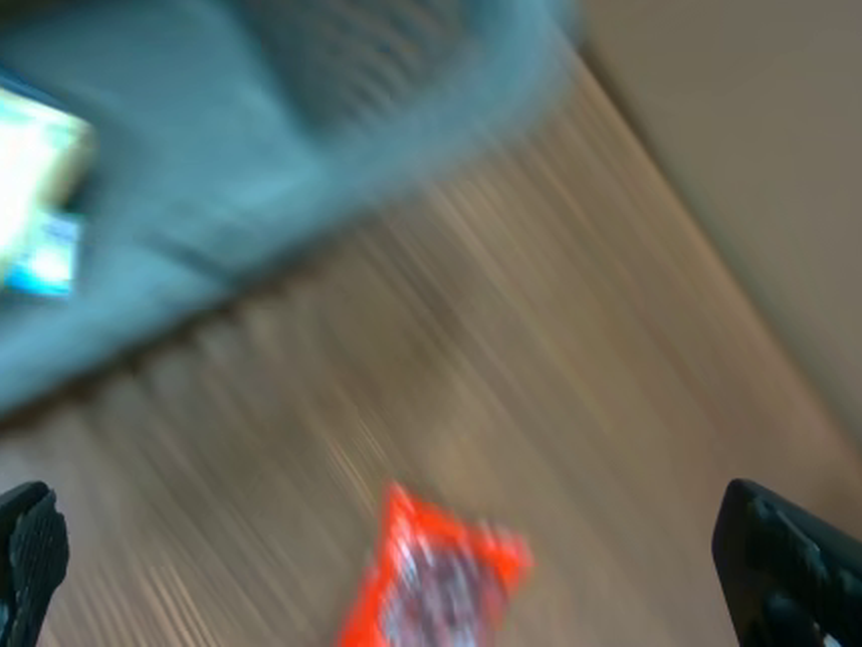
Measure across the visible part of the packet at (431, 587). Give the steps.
Real size ≈ 10.0 cm
Opposite edges: (372, 567), (501, 611)
Size in pixels = √((501 − 372)² + (611 − 567)²) = 136 px
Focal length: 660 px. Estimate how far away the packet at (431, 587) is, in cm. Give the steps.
Depth = focal length × real size / size in pixels = 660 × 10.0 / 136 = 48.5 cm
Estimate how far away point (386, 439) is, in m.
0.475
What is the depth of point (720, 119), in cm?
51.8
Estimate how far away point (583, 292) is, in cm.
53.8
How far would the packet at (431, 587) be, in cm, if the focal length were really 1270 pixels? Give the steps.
Depth = focal length × real size / size in pixels = 1270 × 10.0 / 136 = 93.4 cm
